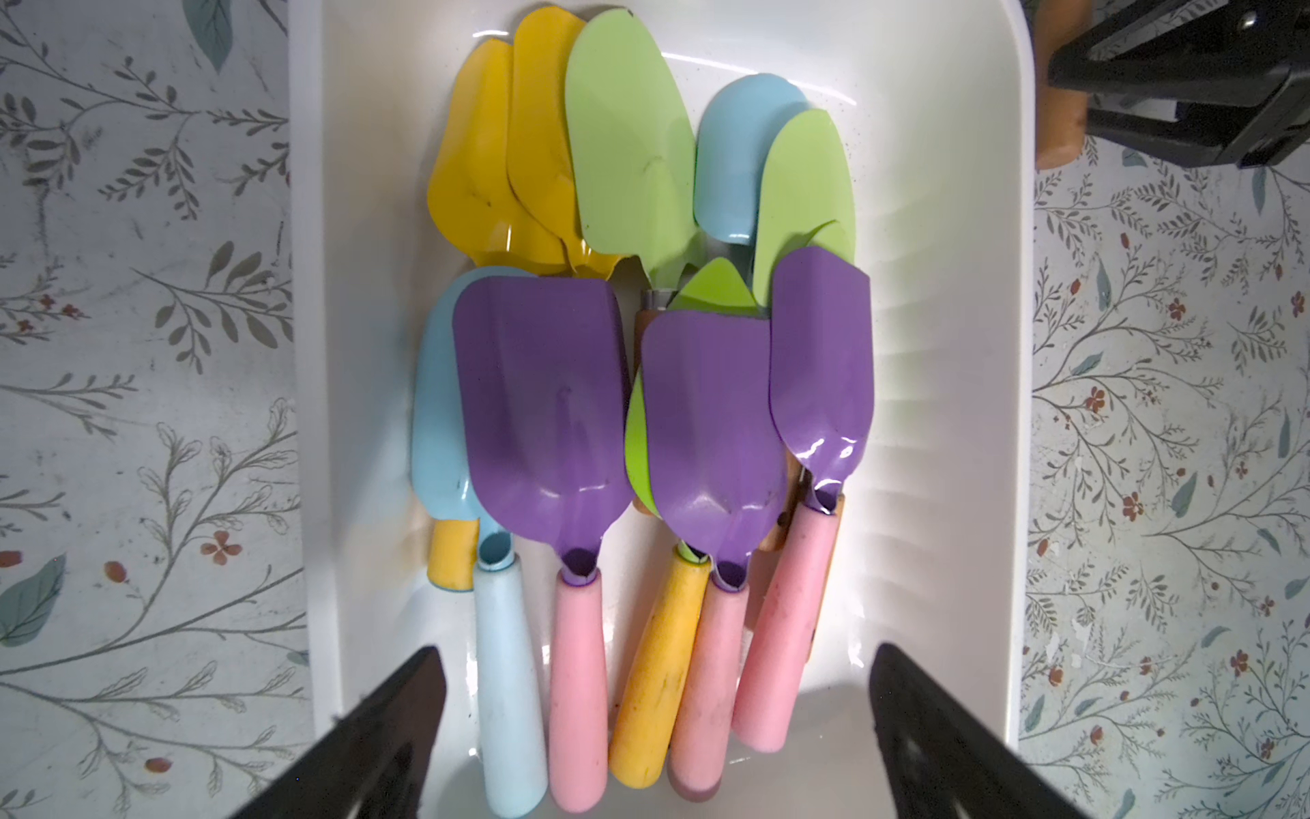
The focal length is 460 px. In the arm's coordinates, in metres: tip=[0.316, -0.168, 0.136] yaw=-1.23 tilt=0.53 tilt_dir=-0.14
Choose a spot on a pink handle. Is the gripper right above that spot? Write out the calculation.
Pink handle: pixel (580, 684)
Spot straight below the gripper: (599, 553)
Offset right in the image ~ -0.007 m
Offset up in the image ~ -0.047 m
Image right, in the arm's axes = (cos(yaw), sin(yaw)) = (cos(-1.23), sin(-1.23)) = (0.334, -0.942)
Image up, in the arm's axes = (-sin(yaw), cos(yaw)) = (0.942, 0.334)
Move = offset right * image right + offset up * image up = -0.007 * (0.334, -0.942) + (-0.047) * (0.942, 0.334) = (-0.047, -0.009) m
New position = tip + move = (0.316, -0.168) + (-0.047, -0.009) = (0.269, -0.177) m
Distance to move = sqrt((-0.047)**2 + (-0.009)**2) = 0.048 m
Lined up (within 0.02 m)? 0.048 >= 0.02, so no
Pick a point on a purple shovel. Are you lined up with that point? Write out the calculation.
Purple shovel: pixel (821, 365)
Spot straight below the gripper: (599, 553)
Offset right in the image ~ 0.087 m
Offset up in the image ~ 0.067 m
Image right, in the arm's axes = (cos(yaw), sin(yaw)) = (cos(-1.23), sin(-1.23)) = (0.334, -0.942)
Image up, in the arm's axes = (-sin(yaw), cos(yaw)) = (0.942, 0.334)
Move = offset right * image right + offset up * image up = 0.087 * (0.334, -0.942) + 0.067 * (0.942, 0.334) = (0.092, -0.060) m
New position = tip + move = (0.316, -0.168) + (0.092, -0.060) = (0.408, -0.228) m
Distance to move = sqrt(0.092**2 + (-0.060)**2) = 0.110 m
Lined up (within 0.02 m)? 0.110 >= 0.02, so no
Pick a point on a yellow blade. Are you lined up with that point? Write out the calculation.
Yellow blade: pixel (484, 223)
Spot straight below the gripper: (599, 553)
Offset right in the image ~ -0.041 m
Offset up in the image ~ 0.113 m
Image right, in the arm's axes = (cos(yaw), sin(yaw)) = (cos(-1.23), sin(-1.23)) = (0.334, -0.942)
Image up, in the arm's axes = (-sin(yaw), cos(yaw)) = (0.942, 0.334)
Move = offset right * image right + offset up * image up = -0.041 * (0.334, -0.942) + 0.113 * (0.942, 0.334) = (0.093, 0.076) m
New position = tip + move = (0.316, -0.168) + (0.093, 0.076) = (0.409, -0.092) m
Distance to move = sqrt(0.093**2 + 0.076**2) = 0.120 m
Lined up (within 0.02 m)? 0.120 >= 0.02, so no
